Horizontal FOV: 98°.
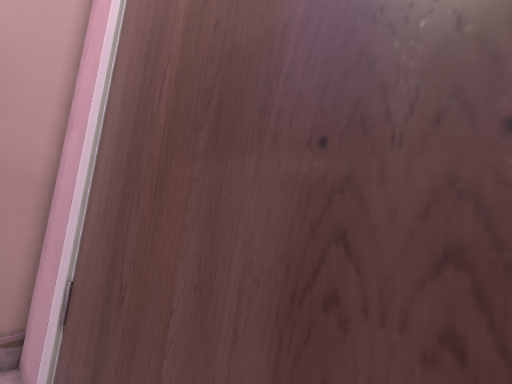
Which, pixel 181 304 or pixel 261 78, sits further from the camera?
pixel 181 304

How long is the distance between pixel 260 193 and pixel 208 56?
20.5 centimetres

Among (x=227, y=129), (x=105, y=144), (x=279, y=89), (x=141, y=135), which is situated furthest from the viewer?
(x=105, y=144)

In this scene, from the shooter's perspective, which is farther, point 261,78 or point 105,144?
point 105,144

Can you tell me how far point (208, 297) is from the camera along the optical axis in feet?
0.734

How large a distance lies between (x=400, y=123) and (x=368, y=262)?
91 mm

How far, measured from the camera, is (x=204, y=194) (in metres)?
0.251

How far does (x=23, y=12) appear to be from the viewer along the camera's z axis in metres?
0.576

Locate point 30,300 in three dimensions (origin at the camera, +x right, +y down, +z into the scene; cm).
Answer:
(-62.3, 30.0, 61.3)

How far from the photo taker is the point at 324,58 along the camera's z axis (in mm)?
182

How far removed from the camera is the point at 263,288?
0.186m

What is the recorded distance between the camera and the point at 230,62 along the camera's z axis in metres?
0.256

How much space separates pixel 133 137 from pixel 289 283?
0.368 meters

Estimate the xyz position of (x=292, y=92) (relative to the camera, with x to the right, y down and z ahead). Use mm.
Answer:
(32, -88, 197)

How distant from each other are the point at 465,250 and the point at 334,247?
0.068m

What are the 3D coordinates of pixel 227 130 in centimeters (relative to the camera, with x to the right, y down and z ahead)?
(-3.1, -6.7, 24.2)

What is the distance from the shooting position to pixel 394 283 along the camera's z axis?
0.432 feet

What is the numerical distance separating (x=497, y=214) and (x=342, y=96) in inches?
4.53

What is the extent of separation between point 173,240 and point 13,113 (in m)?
0.656

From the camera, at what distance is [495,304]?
0.349ft

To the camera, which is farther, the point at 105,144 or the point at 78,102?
the point at 78,102

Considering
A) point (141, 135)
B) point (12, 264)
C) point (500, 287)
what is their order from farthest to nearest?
point (12, 264)
point (141, 135)
point (500, 287)

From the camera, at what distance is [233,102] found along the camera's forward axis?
24.3 centimetres
